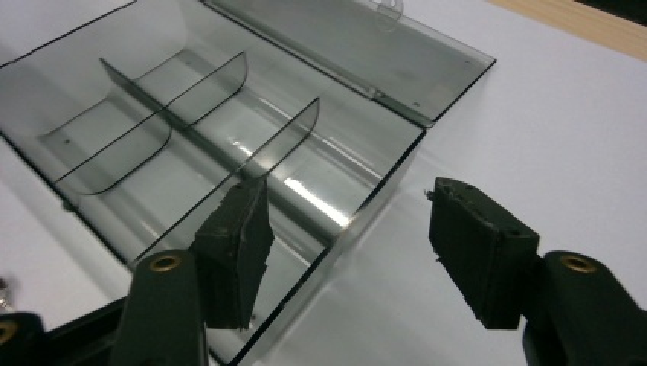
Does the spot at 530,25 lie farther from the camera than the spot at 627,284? Yes
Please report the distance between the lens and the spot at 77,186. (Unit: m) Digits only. 0.161
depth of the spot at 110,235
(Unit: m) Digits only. 0.167
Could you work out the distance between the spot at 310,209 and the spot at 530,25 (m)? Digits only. 0.238
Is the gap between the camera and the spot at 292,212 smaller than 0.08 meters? No
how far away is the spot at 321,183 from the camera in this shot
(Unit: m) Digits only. 0.184
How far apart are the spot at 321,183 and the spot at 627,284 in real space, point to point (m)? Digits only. 0.161
